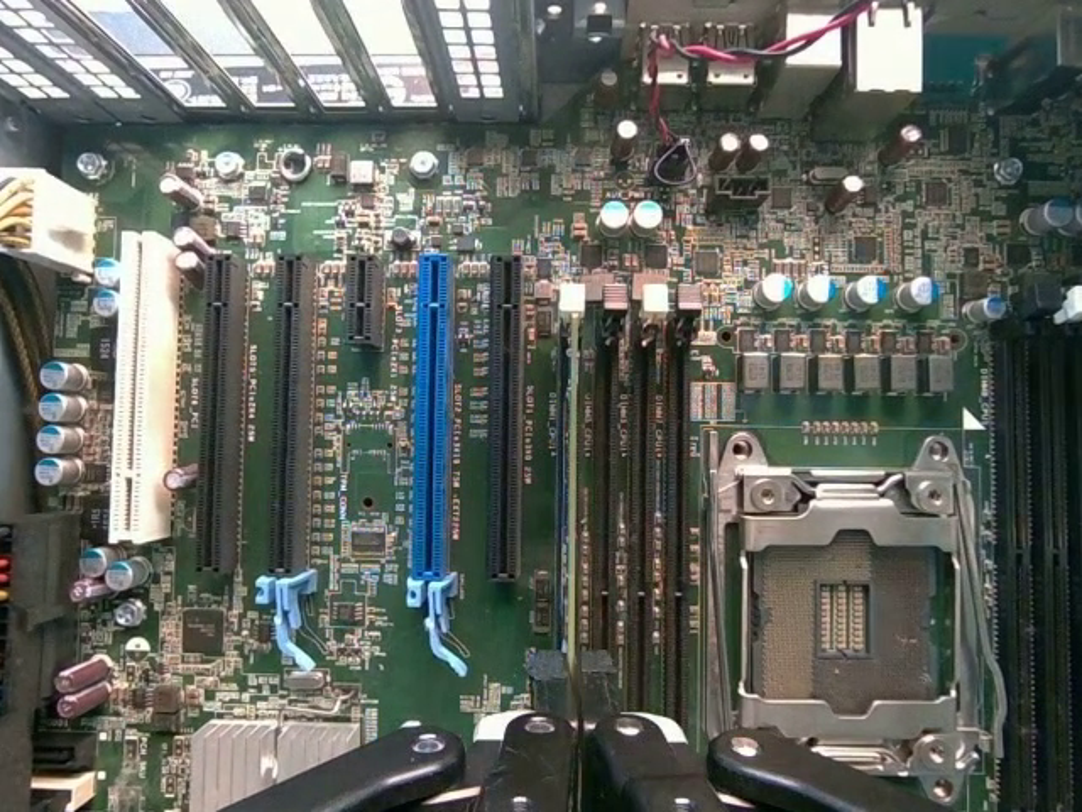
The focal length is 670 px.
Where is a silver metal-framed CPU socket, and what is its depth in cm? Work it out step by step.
Location: (846, 618)
Edge pixels: (709, 617), (984, 617)
Apparent size = 984 - 709 = 275 px
Physical size ~ 7.6 cm
Depth = focal length * physical size / apparent size = 670 * 7.6 / 275 = 18.5 cm
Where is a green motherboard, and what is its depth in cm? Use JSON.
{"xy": [364, 440], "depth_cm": 19.3}
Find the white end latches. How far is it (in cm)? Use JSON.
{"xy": [570, 300], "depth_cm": 17.4}
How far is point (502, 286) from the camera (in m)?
0.187
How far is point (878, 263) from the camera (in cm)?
19.2
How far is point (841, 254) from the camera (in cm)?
19.2
